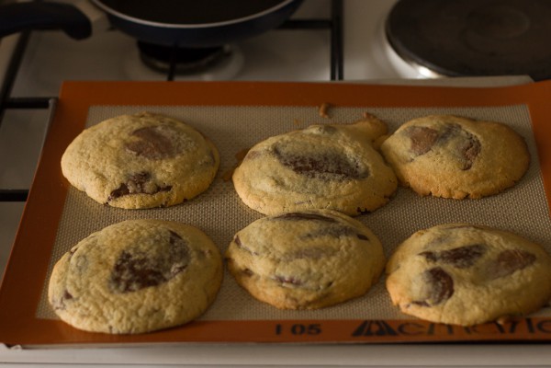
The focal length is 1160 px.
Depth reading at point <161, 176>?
0.770 m

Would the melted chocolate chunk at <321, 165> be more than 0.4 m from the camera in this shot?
yep

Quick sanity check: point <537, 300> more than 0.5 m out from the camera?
yep

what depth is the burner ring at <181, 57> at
0.921 m

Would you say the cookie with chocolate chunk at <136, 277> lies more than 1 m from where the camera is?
nope

